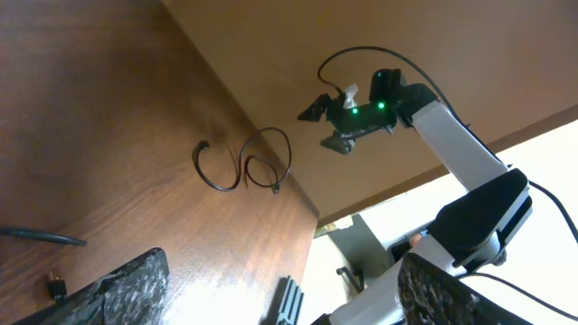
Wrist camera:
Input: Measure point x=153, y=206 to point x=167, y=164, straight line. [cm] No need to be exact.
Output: 10
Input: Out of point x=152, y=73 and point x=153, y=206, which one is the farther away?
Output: point x=152, y=73
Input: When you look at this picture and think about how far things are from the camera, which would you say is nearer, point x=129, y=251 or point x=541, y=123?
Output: point x=129, y=251
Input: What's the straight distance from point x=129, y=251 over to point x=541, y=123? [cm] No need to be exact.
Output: 93
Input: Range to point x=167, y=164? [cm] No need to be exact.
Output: 55
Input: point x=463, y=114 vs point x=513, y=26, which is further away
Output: point x=463, y=114
